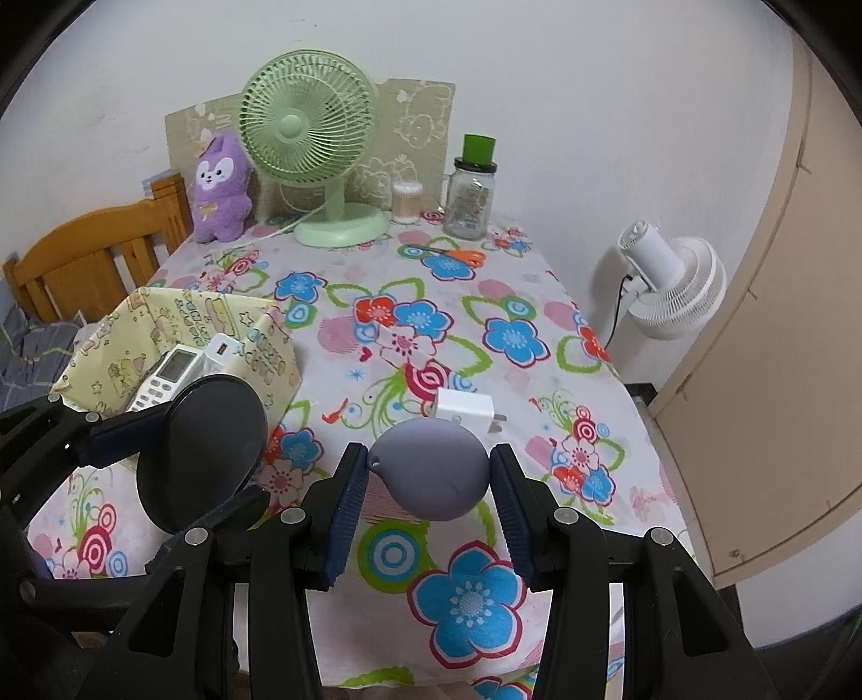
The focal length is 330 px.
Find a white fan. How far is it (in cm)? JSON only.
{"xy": [674, 292], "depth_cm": 56.2}
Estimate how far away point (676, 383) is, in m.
1.07
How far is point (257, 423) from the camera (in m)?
0.12
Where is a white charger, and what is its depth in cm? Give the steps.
Position in the image: (468, 409)
Edges: (436, 394), (495, 421)
Apparent size = √((495 − 436)² + (421 − 394)²) = 65 px
True size ≈ 5.0 cm
Depth = focal length × true size ÷ apparent size = 330 × 5.0 ÷ 65 = 25.4 cm
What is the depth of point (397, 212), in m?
0.57
